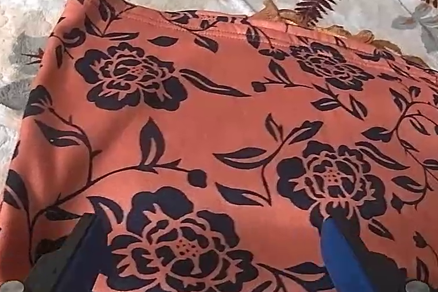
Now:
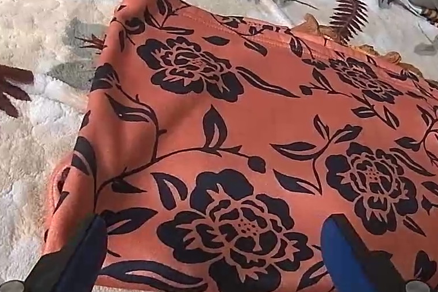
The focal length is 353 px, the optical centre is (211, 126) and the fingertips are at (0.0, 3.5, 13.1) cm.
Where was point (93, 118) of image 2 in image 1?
[22, 149]
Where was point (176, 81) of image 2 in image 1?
[111, 96]
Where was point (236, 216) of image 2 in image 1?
[175, 237]
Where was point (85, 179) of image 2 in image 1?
[17, 213]
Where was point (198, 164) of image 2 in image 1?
[133, 183]
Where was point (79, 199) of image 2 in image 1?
[11, 233]
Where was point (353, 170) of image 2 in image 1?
[309, 174]
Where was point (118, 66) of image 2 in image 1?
[52, 87]
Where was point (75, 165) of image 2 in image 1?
[6, 200]
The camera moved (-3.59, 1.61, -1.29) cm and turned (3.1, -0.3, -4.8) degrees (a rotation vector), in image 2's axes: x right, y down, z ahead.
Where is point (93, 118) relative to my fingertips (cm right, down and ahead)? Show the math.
Match in image 1: (22, 149)
Lens distortion: too large to triangulate
Estimated depth ≈ 17.5 cm
Right of the camera ≈ -6.1 cm
Down from the camera ≈ -0.4 cm
Offset = (right, down, depth) - fingertips = (-6.1, -0.4, 17.5) - (0.0, 3.5, 13.1) = (-6.1, -3.9, 4.4) cm
Would the fingertips close on that exact spot? no
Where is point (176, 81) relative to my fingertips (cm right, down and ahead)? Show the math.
Match in image 1: (111, 96)
Lens distortion: small
With the camera's turn undone = (111, 96) rotated by (-3.1, 0.3, 4.8) degrees = (115, 107)
Shift in x = 115 - 176 = -61 px
Pixels from centre = 115 - 211 = -96 px
Depth = (focal length * move right - pixels from centre * move ahead) / shift = (353 * (-3.59) - (-96) * (-1.29)) / (-61) = (-1267.27 - 123.84) / (-61) = -1391.11 / (-61) = 22.8 cm
Right of the camera = (x - centre x) * depth / focal length = (176 - 211) * 22.8 / 353 = -2.3 cm
Down from the camera = (y - centre y) * depth / focal length = (81 - 126) * 22.8 / 353 = -2.9 cm
Offset = (right, down, depth) - fingertips = (-2.3, -2.9, 22.8) - (0.0, 3.5, 13.1) = (-2.3, -6.4, 9.7) cm
Would the fingertips close on that exact spot? no
